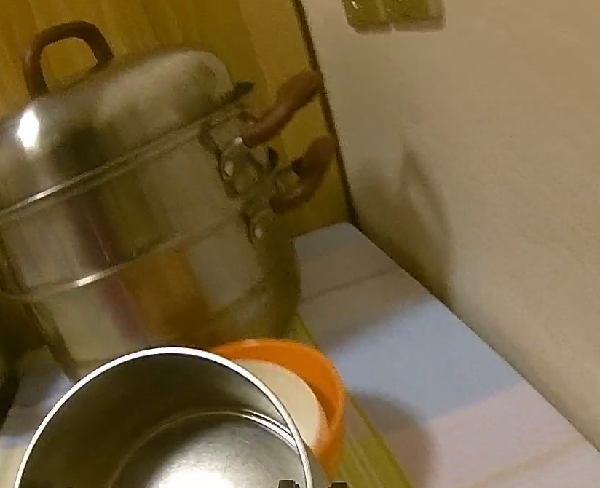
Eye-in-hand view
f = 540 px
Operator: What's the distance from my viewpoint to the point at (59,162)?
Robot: Approximately 36 centimetres
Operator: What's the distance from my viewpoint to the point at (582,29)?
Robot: Approximately 23 centimetres
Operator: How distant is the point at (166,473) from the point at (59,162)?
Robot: Approximately 26 centimetres
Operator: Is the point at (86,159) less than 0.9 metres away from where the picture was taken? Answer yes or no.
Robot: Yes
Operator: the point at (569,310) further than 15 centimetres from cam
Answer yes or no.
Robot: Yes
